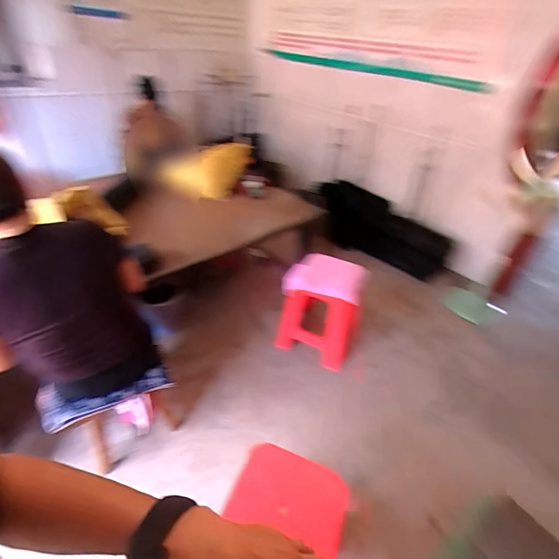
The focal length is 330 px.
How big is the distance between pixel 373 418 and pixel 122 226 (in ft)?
4.714

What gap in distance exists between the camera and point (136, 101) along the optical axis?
2084 millimetres

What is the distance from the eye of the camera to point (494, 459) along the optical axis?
137.1 cm

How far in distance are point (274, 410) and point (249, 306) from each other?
60.9cm

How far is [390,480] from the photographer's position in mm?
1314

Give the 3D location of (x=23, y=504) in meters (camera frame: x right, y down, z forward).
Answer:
(-0.217, 0.191, 0.281)

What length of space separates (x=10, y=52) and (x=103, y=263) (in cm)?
190.9

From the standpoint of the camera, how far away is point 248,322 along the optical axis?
5.943 feet

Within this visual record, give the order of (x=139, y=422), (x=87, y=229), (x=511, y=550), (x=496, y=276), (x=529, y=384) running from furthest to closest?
1. (x=496, y=276)
2. (x=529, y=384)
3. (x=139, y=422)
4. (x=87, y=229)
5. (x=511, y=550)

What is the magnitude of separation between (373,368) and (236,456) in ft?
2.597

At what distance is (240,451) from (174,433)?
0.282m

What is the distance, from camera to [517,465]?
4.404 feet

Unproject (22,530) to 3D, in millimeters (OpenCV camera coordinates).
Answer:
(-219, 214, 282)

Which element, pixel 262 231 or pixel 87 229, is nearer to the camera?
pixel 87 229

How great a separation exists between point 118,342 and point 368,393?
115.3 centimetres

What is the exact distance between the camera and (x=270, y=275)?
2088mm

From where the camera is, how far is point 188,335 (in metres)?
1.621

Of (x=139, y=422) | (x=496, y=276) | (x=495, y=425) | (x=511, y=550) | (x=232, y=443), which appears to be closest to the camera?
(x=511, y=550)

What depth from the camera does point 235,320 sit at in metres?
1.783

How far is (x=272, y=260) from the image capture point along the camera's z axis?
90.40 inches

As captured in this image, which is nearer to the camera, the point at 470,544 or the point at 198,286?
the point at 470,544

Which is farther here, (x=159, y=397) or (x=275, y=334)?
(x=275, y=334)

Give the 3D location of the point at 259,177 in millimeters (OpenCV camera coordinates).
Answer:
(-126, -637, 2077)
